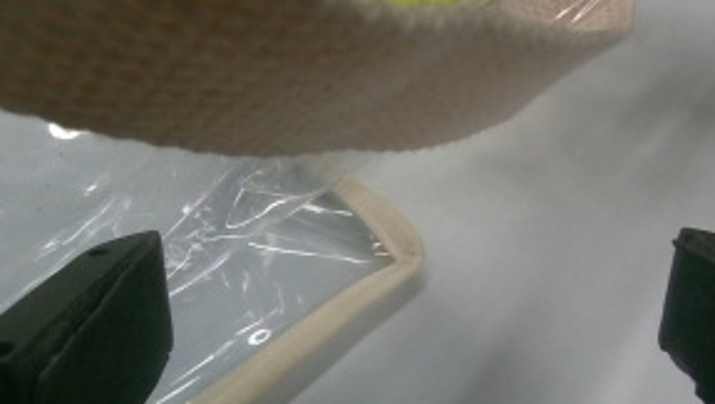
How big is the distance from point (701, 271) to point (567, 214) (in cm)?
12.4

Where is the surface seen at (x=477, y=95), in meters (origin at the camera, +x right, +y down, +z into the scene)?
(0.015, -0.013, 0.068)

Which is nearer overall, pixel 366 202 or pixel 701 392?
pixel 701 392

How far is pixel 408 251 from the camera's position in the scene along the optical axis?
0.544 ft

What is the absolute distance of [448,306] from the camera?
16.4cm

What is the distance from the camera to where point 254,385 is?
12.8cm

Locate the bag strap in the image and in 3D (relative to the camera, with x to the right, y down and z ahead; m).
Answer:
(207,58), at (-0.011, -0.010, 0.039)

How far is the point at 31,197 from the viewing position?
168 millimetres

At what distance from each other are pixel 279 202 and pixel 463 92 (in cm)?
11.7

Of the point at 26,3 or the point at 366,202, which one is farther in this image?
the point at 366,202

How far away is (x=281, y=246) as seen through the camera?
0.166 meters

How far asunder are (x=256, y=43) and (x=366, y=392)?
0.121m

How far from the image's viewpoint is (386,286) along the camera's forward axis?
0.154 m

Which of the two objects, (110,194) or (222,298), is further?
(110,194)

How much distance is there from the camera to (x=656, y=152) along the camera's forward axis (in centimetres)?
23.6

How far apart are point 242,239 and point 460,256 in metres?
0.071

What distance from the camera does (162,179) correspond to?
17.9 cm

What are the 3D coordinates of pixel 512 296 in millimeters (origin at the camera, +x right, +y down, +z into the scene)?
(49, 30, 170)
